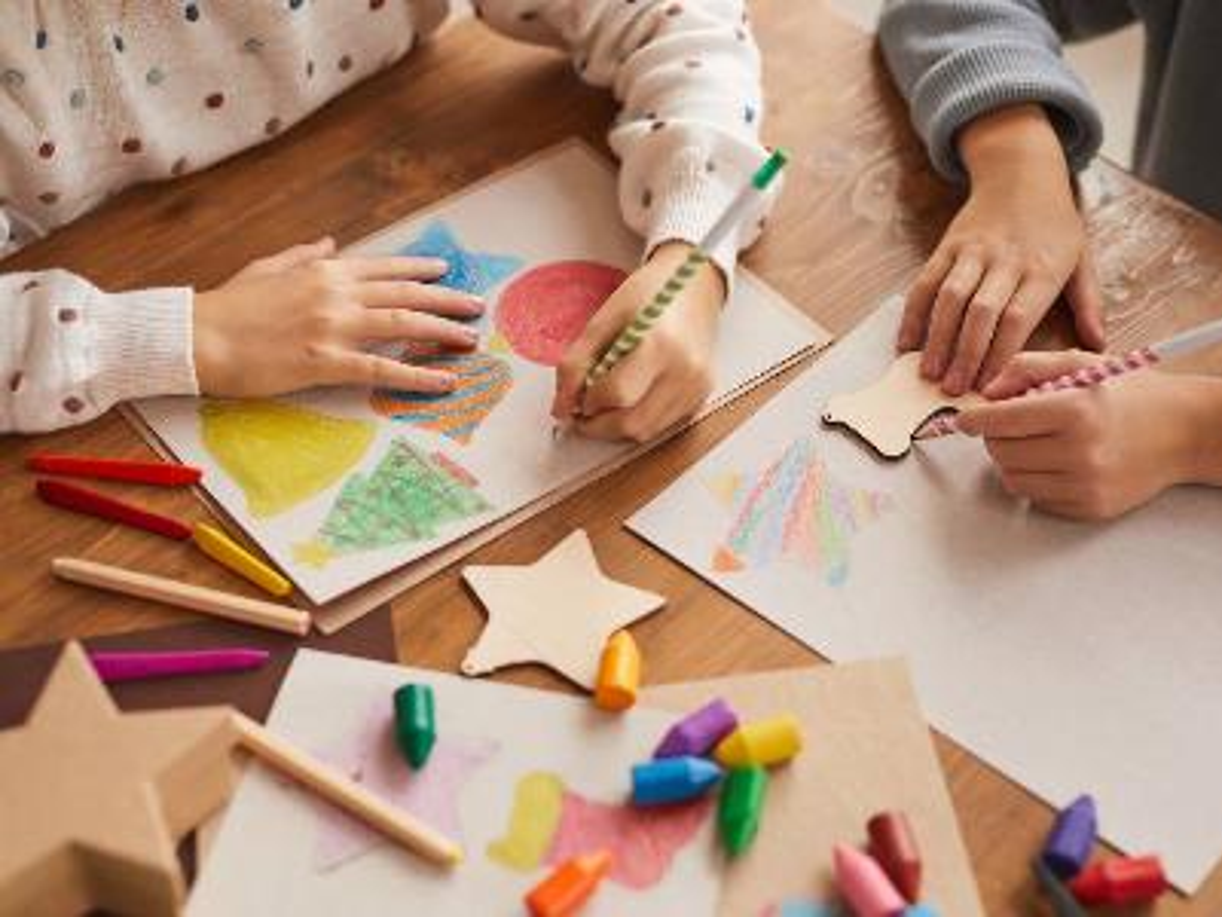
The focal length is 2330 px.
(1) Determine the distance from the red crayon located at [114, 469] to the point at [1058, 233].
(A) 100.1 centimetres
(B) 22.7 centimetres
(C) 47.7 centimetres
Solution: C
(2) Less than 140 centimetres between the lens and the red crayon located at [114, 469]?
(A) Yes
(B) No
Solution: A
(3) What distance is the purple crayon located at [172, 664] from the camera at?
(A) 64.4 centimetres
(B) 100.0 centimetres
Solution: B
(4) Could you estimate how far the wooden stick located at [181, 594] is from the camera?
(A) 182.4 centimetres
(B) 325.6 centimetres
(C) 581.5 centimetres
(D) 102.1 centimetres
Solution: D
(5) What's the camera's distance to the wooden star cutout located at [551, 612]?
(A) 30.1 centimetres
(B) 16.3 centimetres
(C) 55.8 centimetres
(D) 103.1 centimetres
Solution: D
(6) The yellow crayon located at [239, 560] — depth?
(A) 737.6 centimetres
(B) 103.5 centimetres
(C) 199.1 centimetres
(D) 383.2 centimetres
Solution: B
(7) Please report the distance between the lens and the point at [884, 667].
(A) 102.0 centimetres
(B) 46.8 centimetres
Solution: A
